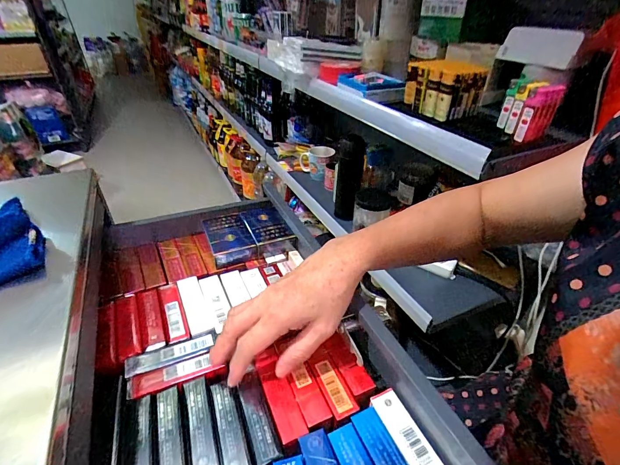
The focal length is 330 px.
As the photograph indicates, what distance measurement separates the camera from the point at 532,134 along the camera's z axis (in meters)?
0.435

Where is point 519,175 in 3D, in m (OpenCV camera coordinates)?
(0.217, -0.059, 0.339)

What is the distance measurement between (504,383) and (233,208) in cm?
41.4

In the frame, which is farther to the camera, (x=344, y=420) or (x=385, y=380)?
(x=385, y=380)

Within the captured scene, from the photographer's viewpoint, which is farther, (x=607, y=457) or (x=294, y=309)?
(x=294, y=309)

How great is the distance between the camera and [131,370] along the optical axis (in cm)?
30.3

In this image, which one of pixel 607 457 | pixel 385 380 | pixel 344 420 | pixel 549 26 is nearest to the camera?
pixel 607 457

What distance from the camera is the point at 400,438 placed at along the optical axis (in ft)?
0.860

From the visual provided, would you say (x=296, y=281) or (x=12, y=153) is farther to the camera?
(x=12, y=153)

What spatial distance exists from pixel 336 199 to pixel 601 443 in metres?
0.791

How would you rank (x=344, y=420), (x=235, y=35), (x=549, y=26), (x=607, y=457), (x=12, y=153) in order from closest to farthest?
1. (x=607, y=457)
2. (x=344, y=420)
3. (x=549, y=26)
4. (x=235, y=35)
5. (x=12, y=153)

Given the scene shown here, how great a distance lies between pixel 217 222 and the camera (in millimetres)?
462

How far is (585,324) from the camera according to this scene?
194 mm

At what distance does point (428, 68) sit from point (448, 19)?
0.761ft

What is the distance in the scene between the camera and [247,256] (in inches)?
16.74

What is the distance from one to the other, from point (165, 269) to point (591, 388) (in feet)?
1.362

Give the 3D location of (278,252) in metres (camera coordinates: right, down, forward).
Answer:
(-0.043, 0.027, 0.446)

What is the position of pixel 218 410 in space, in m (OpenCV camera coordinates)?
(-0.078, 0.151, 0.278)

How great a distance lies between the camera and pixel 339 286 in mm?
279

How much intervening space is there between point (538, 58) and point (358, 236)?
528mm

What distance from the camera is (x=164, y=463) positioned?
24.6cm

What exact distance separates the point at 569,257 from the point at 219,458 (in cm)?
29.9

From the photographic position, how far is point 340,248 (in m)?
0.299
